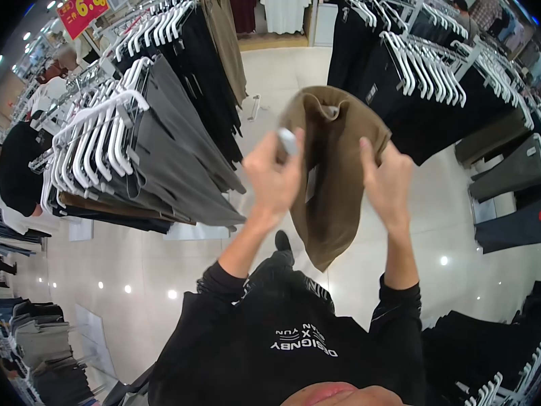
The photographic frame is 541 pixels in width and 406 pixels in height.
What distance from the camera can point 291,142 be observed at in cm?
23.8

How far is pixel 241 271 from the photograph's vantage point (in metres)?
0.35

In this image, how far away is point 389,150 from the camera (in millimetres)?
236

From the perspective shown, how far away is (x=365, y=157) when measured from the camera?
10.49 inches

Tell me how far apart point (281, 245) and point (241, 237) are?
1278 mm

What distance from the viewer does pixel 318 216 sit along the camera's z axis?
595 mm

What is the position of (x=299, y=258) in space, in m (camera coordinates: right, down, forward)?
(0.223, 0.434, 1.571)

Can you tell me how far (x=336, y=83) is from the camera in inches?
50.93

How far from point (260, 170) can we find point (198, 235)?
153.5 centimetres

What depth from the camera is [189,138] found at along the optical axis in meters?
0.70

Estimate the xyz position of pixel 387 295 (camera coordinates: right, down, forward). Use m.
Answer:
(0.247, 0.194, 0.356)

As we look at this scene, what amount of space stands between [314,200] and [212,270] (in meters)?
0.32

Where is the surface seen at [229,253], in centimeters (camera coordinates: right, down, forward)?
(-7.1, 8.7, 34.8)

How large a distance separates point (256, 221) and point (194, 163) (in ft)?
1.69

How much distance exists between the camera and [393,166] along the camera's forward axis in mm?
226

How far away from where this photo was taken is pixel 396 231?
0.26 meters
